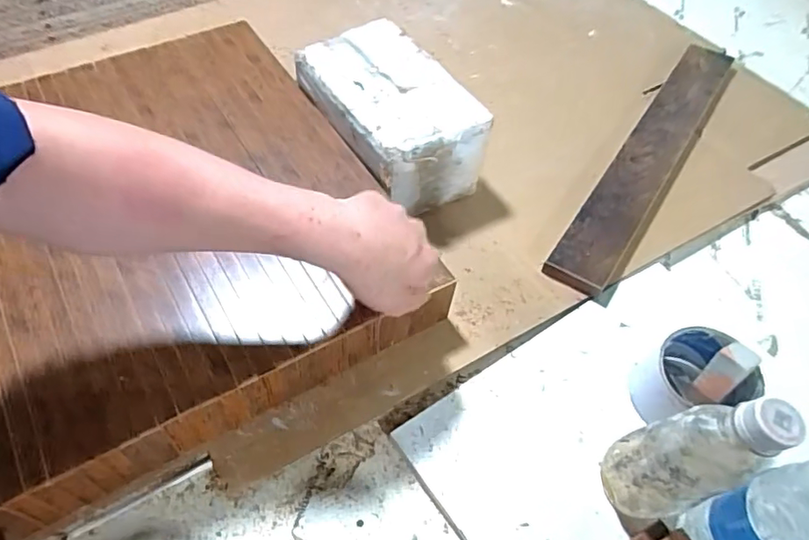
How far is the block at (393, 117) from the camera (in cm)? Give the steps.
Edges: (341, 34), (470, 193)
Real size ~ 22.5 cm
Size in the image = sqrt((470 - 341)**2 + (193 - 34)**2) = 205 px
Focal length ~ 550 px
Distance from the camera = focal length * real size / size in the image = 550 * 22.5 / 205 = 60.4 cm
